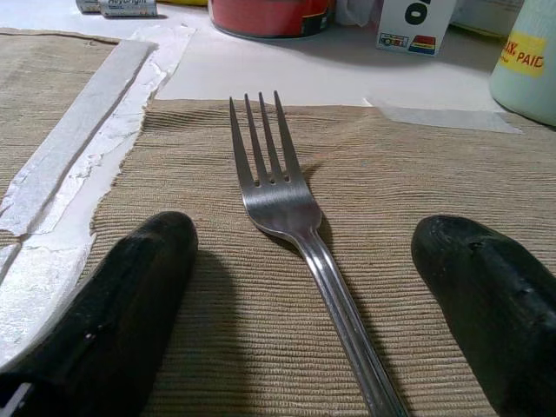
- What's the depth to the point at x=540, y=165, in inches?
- roughly 6.2 in
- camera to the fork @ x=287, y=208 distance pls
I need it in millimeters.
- roughly 126 mm
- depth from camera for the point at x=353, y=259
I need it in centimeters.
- roughly 11.2 cm
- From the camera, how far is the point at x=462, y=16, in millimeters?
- roughly 288 mm
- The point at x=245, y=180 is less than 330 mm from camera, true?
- yes
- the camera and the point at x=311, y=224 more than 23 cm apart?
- no
